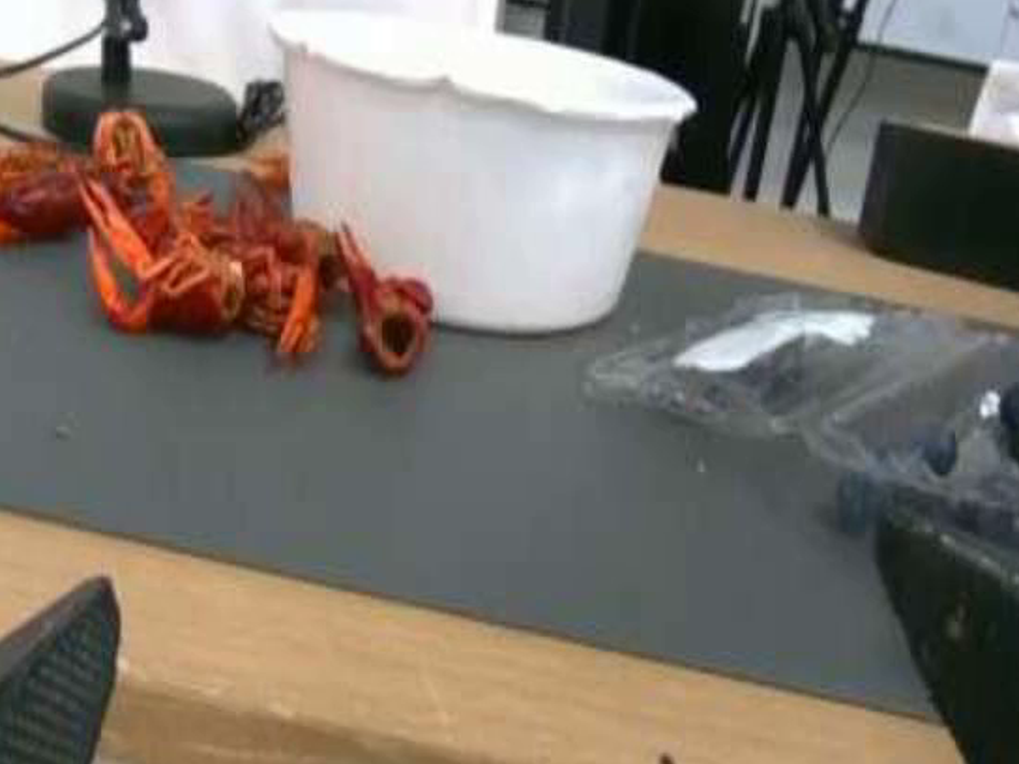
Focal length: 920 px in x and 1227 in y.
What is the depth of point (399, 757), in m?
0.23
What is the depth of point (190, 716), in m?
0.24
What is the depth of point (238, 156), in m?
0.71
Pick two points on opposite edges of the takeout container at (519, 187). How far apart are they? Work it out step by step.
Physical span ≈ 17.9 cm
Opposite edges: (292, 142), (645, 212)
Apparent span = √((645 - 292)² + (212 - 142)²) = 360 px
